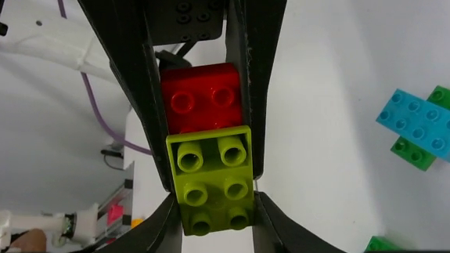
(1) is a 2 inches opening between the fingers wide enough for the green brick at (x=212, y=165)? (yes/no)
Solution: Yes
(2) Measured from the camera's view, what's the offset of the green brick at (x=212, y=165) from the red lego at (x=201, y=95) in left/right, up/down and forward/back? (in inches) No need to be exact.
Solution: Right: 0 inches; down: 1 inch; back: 0 inches
